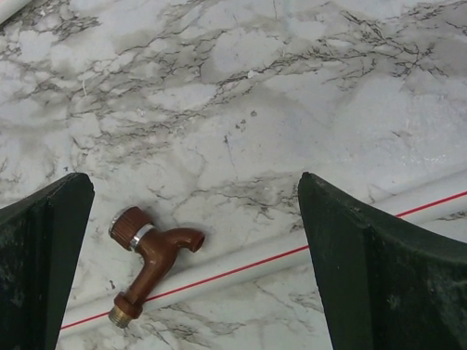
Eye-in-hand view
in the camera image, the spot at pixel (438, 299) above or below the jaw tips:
below
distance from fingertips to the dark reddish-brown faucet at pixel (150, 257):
21 centimeters
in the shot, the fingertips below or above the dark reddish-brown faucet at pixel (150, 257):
above
